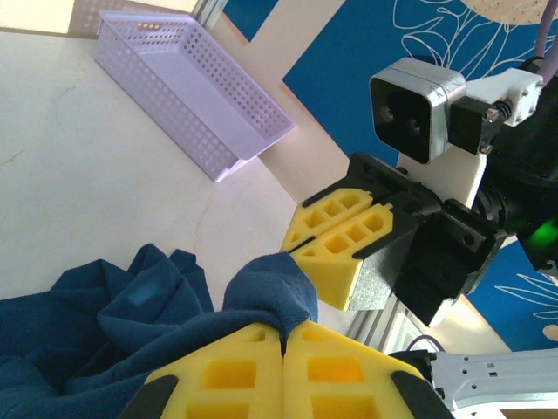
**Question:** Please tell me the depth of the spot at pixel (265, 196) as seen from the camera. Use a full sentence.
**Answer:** From where the picture was taken, the spot at pixel (265, 196) is about 68.1 cm away.

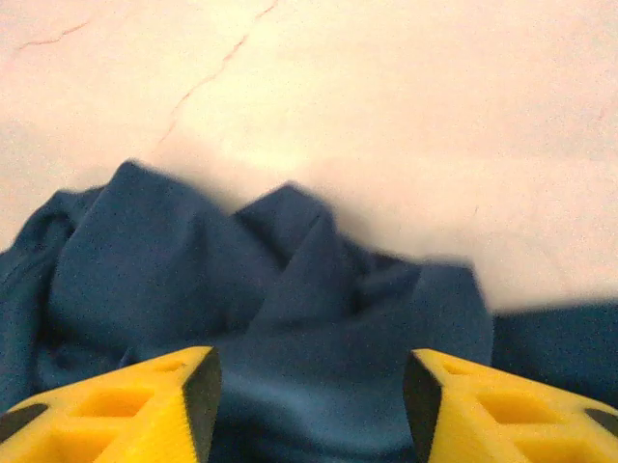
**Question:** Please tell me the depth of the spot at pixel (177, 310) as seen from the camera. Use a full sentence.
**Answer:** From where the picture was taken, the spot at pixel (177, 310) is about 16.9 cm away.

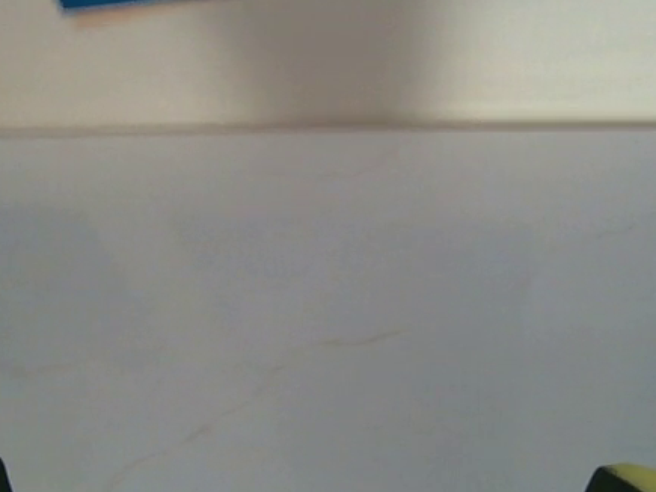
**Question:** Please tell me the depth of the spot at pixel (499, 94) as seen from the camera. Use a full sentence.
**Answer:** From where the picture was taken, the spot at pixel (499, 94) is about 48.4 cm away.

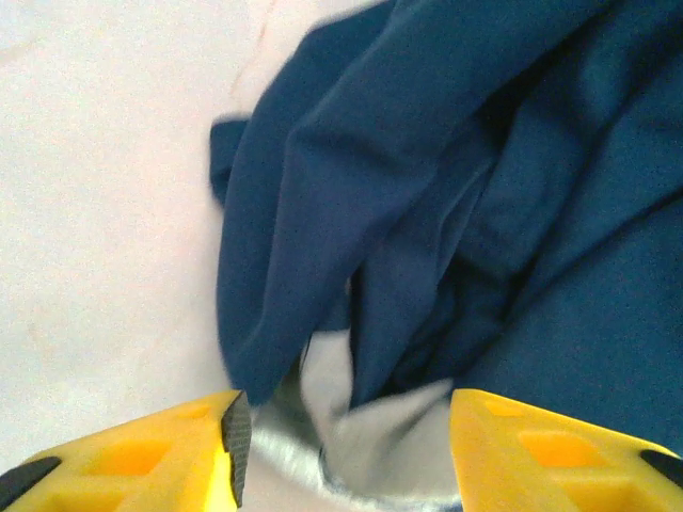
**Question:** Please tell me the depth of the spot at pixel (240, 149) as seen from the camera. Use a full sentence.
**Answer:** From where the picture was taken, the spot at pixel (240, 149) is about 18.6 cm away.

